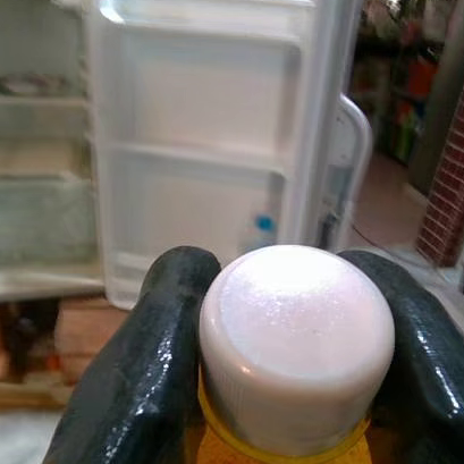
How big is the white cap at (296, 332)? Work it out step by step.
True size ≈ 3.3 cm
Edges: (296, 246), (296, 455)
Apparent size = 455 - 246 = 209 px
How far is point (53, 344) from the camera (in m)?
1.191
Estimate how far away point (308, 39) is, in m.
0.662
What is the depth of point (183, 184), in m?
0.868
